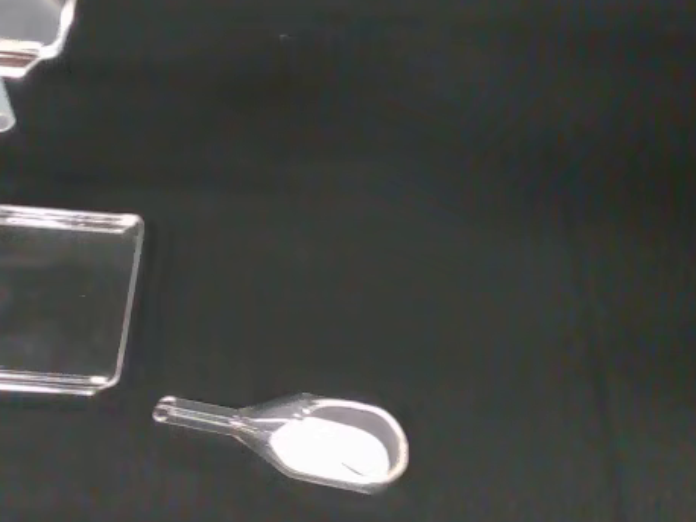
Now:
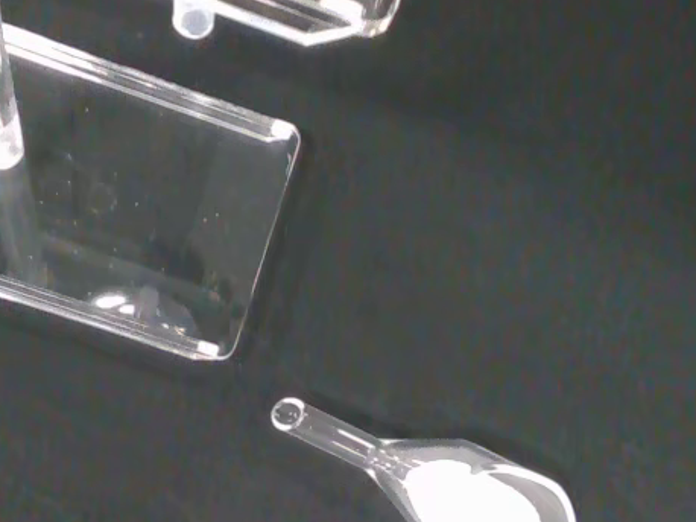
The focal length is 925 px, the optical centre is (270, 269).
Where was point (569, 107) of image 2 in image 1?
[343, 157]
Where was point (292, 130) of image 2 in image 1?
[136, 218]
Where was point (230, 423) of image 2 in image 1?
[126, 431]
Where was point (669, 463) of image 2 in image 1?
[475, 380]
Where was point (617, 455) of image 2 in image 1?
[433, 384]
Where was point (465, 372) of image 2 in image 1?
[303, 353]
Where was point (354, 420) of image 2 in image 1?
[219, 403]
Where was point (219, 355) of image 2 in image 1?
[107, 382]
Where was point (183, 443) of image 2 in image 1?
[91, 453]
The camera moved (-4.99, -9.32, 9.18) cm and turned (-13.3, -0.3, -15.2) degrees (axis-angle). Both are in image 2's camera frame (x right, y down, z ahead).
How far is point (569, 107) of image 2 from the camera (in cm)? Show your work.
Same point in image 1: (343, 157)
Lens distortion: small
Corrected for the turn = (343, 157) rotated by (13.3, 0.3, 15.2) degrees = (410, -43)
Disparity in x = 410 − 569 = -159 px
Pixels from centre = 410 − 270 = 140 px
Depth = (focal length × move right − pixels from centre × move ahead) ÷ disparity = (925 × (-4.99) − 140 × 9.18) ÷ (-159) = (-4615.75 − 1285.2) ÷ (-159) = -5900.95 ÷ (-159) = 37.1 cm
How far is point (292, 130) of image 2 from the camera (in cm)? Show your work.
Same point in image 1: (136, 218)
Lens distortion: small
Corrected for the turn = (136, 218) rotated by (13.3, 0.3, 15.2) degrees = (183, -37)
Disparity in y = -37 − 130 = -167 px
Pixels from centre = -37 − 269 = -306 px
Depth = (focal length × move down − pixels from centre × move ahead) ÷ disparity = (925 × (-9.32) − (-306) × 9.18) ÷ (-167) = (-8621 − (-2809.08)) ÷ (-167) = -5811.92 ÷ (-167) = 34.8 cm
